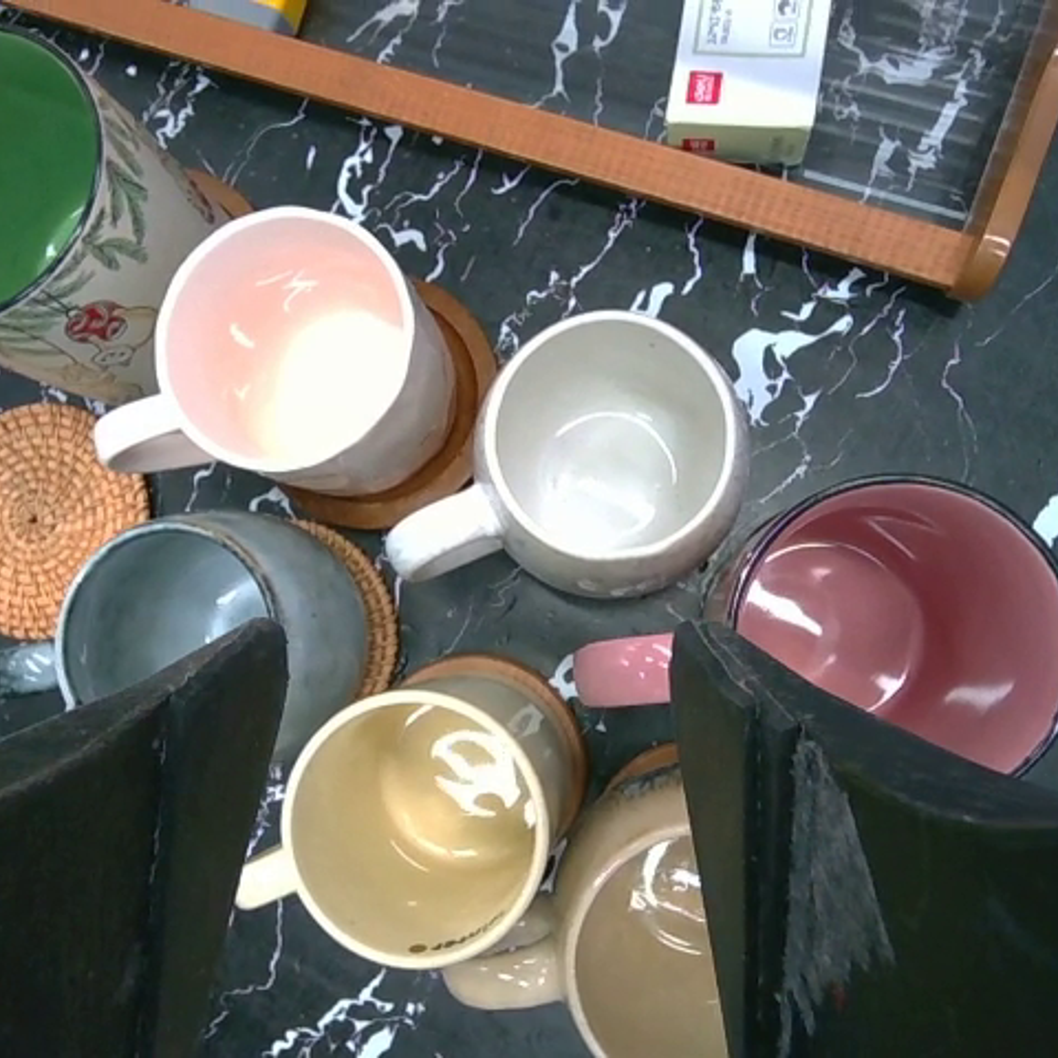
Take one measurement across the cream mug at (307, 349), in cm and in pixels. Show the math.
True span ≈ 9.8 cm
Opposite edges: (157, 333), (451, 365)
Apparent span = √((451 − 157)² + (365 − 333)²) = 296 px
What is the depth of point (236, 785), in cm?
12.0
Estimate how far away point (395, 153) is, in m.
0.383
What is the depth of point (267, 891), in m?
0.270
